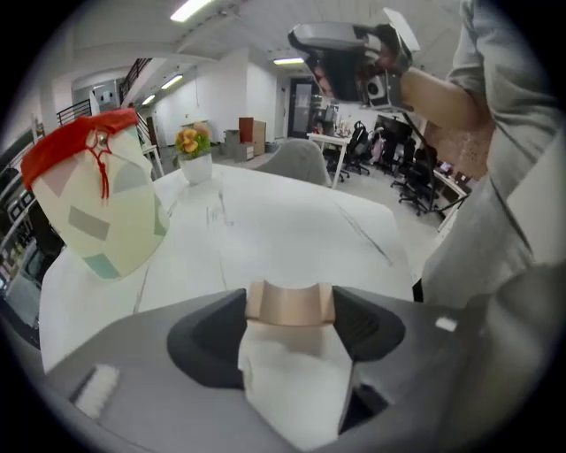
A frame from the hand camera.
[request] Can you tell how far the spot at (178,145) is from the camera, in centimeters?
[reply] The depth is 24.5 cm.
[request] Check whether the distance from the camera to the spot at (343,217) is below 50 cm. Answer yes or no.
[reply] yes
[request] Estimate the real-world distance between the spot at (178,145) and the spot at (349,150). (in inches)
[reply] Estimated: 97.1 in.
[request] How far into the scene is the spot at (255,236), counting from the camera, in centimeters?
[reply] Roughly 18.8 cm from the viewpoint.
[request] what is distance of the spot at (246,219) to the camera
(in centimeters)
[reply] The camera is 21.5 cm from the spot at (246,219).
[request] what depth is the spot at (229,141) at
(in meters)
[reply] I'd say 2.804 m.
